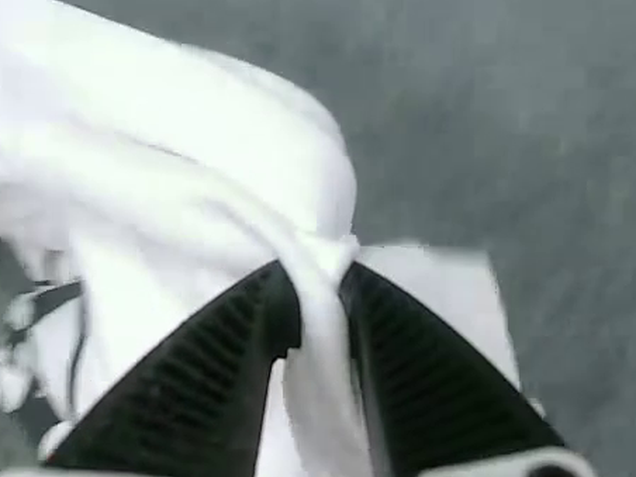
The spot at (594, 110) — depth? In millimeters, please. about 281 mm
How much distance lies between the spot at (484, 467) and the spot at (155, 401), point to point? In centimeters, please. about 4.6 cm
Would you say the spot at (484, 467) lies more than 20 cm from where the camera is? nope
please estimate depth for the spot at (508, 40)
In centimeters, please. about 27.5 cm
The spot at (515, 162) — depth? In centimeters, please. about 27.4 cm
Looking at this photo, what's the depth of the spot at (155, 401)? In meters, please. about 0.095 m
